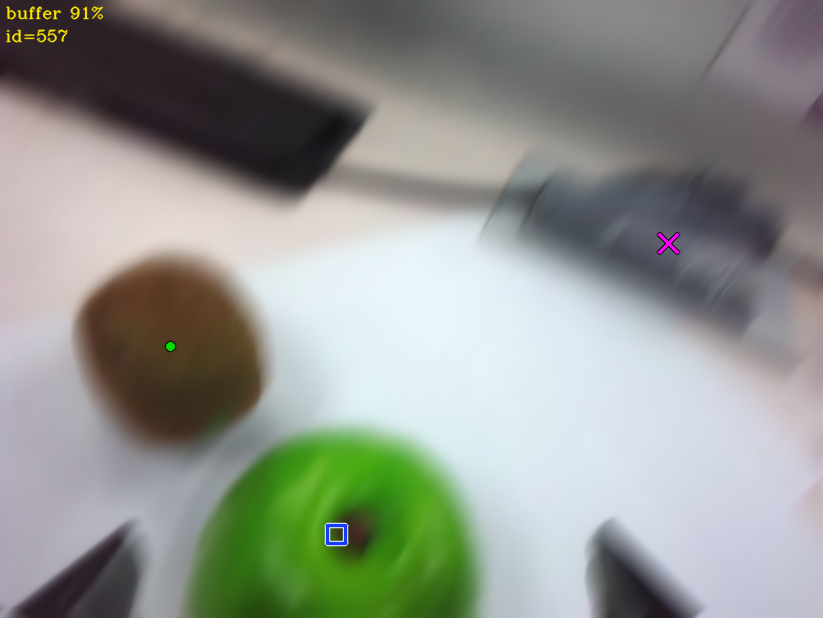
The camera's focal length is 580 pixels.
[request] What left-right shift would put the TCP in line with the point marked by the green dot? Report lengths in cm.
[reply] Left by 7.2 centimeters
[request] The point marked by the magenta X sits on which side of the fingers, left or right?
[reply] Right
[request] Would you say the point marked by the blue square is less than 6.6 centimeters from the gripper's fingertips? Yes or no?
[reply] Yes
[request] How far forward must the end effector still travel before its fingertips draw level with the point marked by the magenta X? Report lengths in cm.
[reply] About 23.3 centimeters
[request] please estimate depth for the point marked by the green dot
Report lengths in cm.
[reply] About 18.7 centimeters
